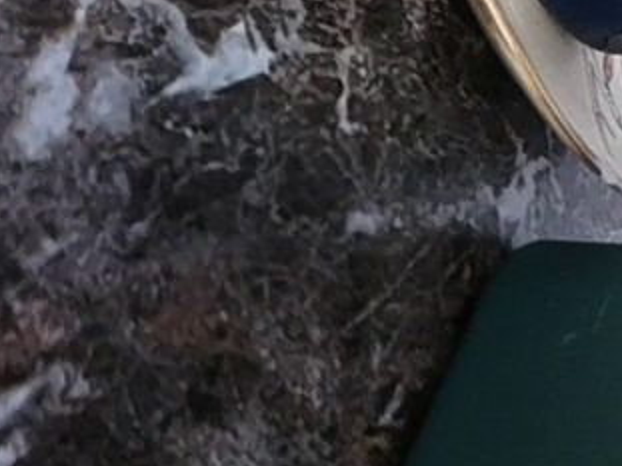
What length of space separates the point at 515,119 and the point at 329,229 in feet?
0.212

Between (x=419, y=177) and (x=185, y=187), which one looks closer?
(x=185, y=187)

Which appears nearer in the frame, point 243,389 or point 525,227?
point 243,389

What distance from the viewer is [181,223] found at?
0.102 metres

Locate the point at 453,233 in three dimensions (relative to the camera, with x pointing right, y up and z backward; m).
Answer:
(0.031, 0.000, -0.146)

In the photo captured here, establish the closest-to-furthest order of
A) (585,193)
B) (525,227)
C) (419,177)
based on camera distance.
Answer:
1. (419,177)
2. (525,227)
3. (585,193)

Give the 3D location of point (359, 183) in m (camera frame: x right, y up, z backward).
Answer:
(0.009, 0.009, -0.126)

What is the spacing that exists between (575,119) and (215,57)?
73 mm

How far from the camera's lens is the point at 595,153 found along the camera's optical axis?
13.3 centimetres

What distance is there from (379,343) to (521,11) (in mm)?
72

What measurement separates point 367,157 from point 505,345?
5.0 centimetres

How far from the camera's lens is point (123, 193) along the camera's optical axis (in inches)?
3.73

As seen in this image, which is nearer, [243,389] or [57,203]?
[57,203]

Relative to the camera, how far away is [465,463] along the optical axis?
0.416ft

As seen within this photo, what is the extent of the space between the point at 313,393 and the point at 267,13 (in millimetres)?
67

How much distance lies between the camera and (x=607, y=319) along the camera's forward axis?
0.414ft

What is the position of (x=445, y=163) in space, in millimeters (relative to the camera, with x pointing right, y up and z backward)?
(28, 15, -142)

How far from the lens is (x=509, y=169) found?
0.159m

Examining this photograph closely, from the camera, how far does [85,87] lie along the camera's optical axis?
89 millimetres

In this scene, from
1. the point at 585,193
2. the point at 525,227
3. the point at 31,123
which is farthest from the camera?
the point at 585,193

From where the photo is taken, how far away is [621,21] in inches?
5.00

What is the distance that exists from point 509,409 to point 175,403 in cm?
6.5

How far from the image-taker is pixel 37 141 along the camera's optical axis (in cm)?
8.5
